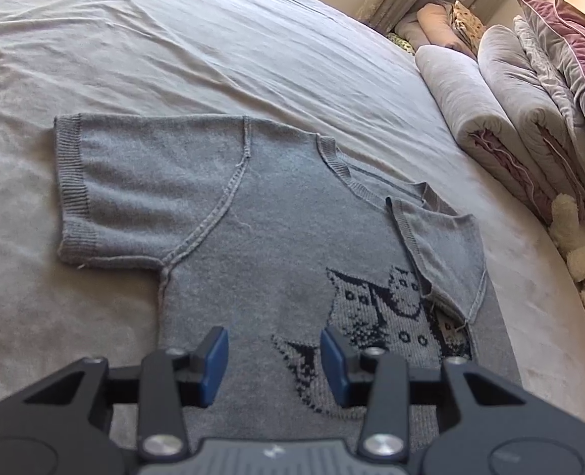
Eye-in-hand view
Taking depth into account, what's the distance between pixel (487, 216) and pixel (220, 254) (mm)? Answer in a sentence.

Measured in 3D, the distance from pixel (487, 216) to pixel (220, 254) is 522mm.

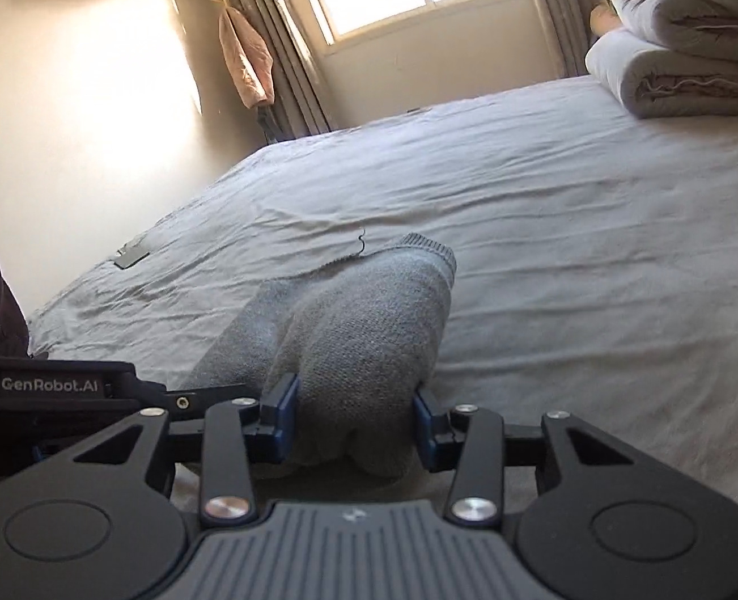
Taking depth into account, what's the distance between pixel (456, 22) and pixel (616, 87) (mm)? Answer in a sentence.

Measured in 3D, the distance from pixel (456, 22) to pixel (616, 87) is 1897mm.

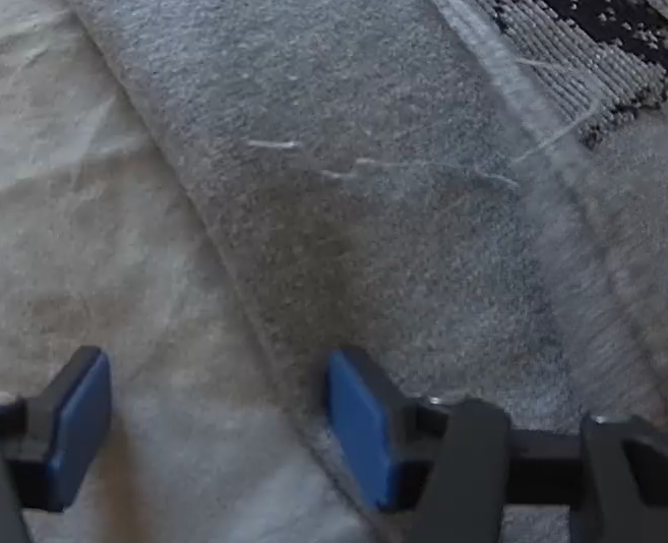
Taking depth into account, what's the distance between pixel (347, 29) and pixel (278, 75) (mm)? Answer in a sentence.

Measured in 3D, the distance from pixel (347, 29) to pixel (278, 75) is 29mm.

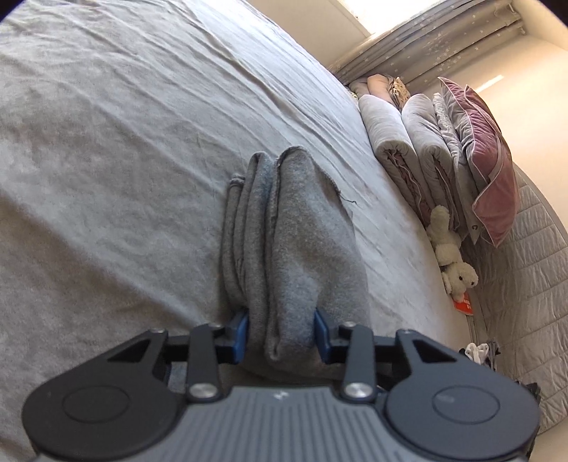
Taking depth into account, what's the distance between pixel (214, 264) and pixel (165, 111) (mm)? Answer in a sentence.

Measured in 3D, the distance from pixel (214, 264) to pixel (165, 111) is 153mm.

